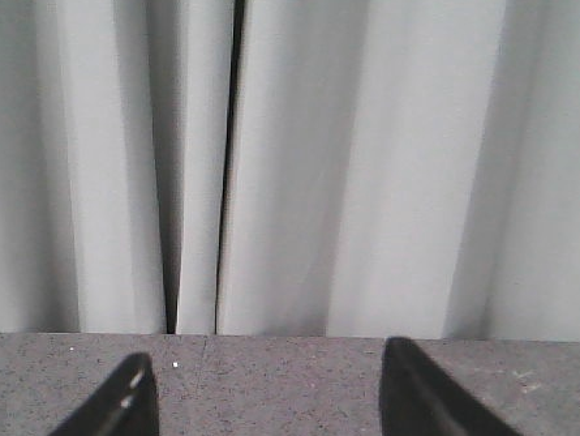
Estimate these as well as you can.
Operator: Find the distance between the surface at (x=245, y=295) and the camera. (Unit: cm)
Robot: I'd say 64.7 cm.
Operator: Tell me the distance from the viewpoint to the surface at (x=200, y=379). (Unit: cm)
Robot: It's 59.8 cm away.
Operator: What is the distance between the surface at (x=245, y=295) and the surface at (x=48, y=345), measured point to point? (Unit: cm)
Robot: Straight line: 20.3 cm.
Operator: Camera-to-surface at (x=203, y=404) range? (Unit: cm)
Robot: The camera is 56.8 cm from the surface at (x=203, y=404).
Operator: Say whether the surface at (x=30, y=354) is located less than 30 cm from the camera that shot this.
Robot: no
